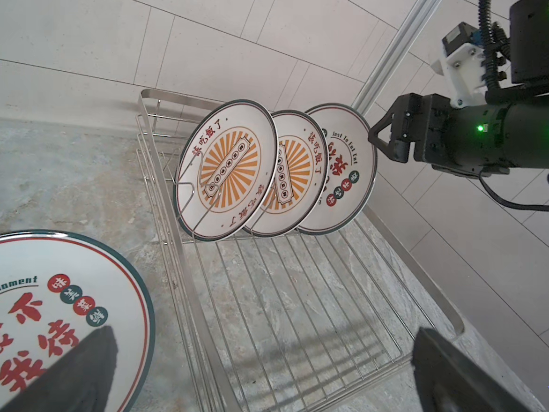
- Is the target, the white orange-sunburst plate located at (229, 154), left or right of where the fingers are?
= left
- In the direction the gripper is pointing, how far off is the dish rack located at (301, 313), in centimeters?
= 22.8
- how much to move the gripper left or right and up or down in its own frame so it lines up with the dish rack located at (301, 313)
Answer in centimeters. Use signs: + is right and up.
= (5.4, -26.4)
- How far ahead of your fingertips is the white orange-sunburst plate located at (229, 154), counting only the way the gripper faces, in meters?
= 0.321
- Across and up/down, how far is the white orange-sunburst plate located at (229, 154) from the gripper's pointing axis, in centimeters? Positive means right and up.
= (-4.1, -9.1)
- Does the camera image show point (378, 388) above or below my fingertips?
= below
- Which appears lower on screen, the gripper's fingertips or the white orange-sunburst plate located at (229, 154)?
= the gripper's fingertips
